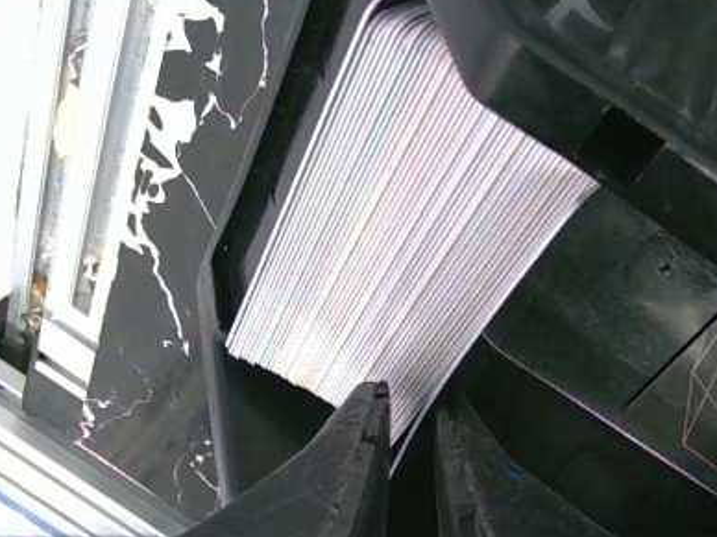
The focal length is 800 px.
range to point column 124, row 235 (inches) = 9.9
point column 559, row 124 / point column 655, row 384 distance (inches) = 4.8
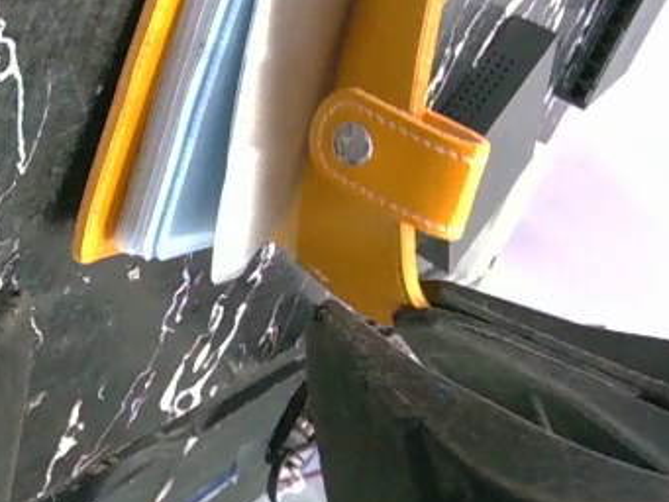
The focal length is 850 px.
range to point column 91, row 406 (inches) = 11.4
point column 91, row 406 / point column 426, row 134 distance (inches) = 6.5
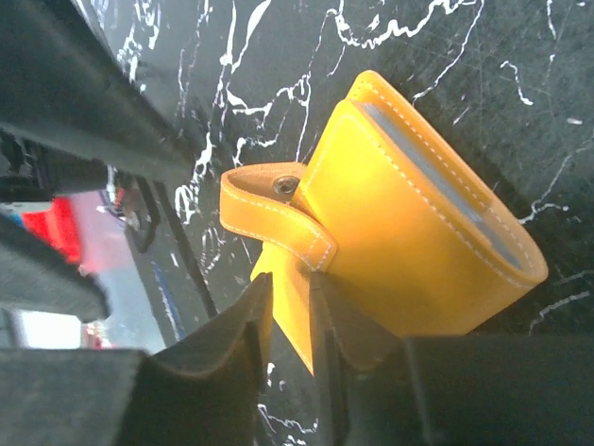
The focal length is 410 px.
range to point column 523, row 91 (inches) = 4.0
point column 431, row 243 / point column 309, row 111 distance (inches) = 3.4
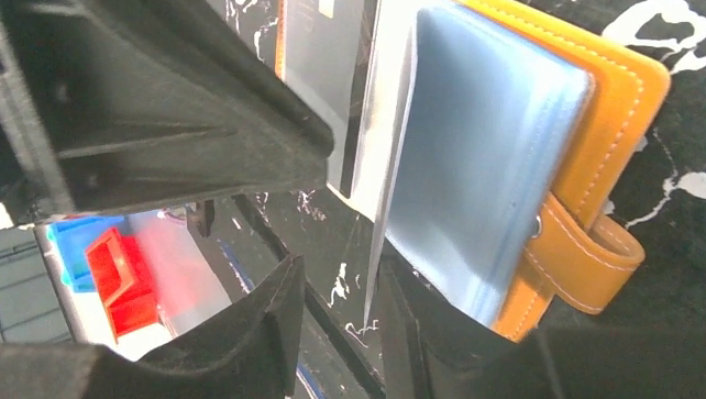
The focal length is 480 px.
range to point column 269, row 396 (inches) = 3.0
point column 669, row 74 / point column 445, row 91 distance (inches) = 2.1
